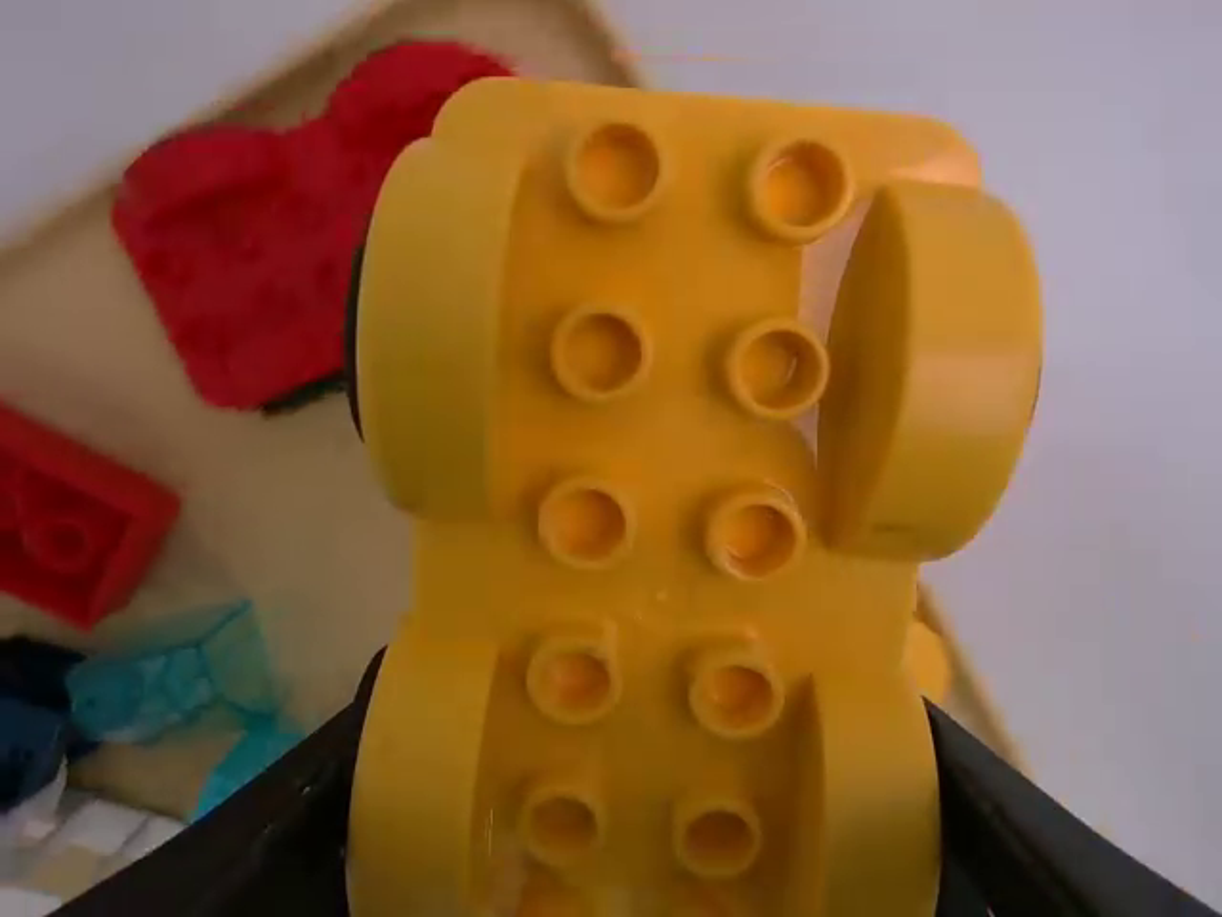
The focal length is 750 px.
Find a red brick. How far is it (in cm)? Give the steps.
Pixel: (77, 518)
Edges: (20, 598), (93, 451)
Span in the image = √((93 − 20)² + (598 − 451)²) = 164 px
True span ≈ 3.7 cm
Distance from the camera = focal length × true span / span in the image = 750 × 3.7 / 164 = 16.9 cm
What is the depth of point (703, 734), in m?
0.074
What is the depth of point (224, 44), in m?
0.178
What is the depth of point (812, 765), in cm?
7.2
